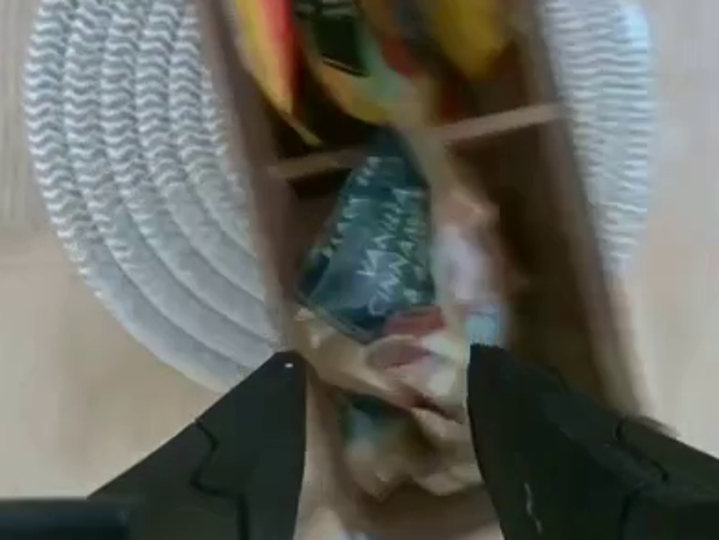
What's the approach distance from the fingertips to the wooden tray @ (509, 142) in centimeters?

5.0 centimeters.

Sideways, where's the wooden tray @ (509, 142) compared to the fingertips in centimeters?

Right 3.4 centimeters.

How far is the wooden tray @ (509, 142) from the tool's pointing line, up or down, in the wrist camera image in centimeters?

Up 3.2 centimeters.

